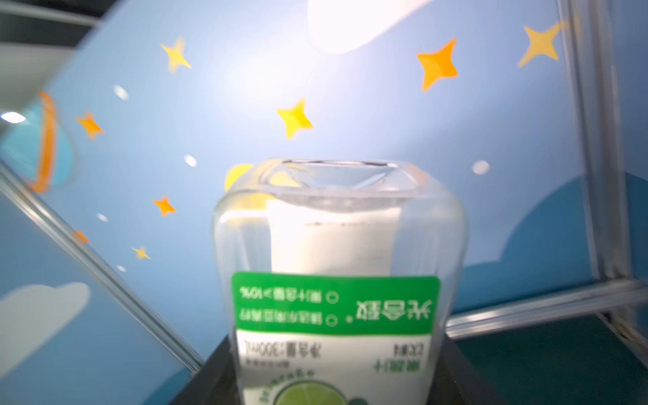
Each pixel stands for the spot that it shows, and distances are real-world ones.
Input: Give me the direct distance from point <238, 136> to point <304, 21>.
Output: 0.226 metres
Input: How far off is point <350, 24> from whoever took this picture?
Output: 0.351 metres
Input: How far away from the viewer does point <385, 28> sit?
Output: 0.348 metres
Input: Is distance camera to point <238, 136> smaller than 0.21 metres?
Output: No
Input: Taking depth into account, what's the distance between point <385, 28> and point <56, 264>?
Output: 0.960 metres
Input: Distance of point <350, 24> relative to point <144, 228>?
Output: 0.659 metres
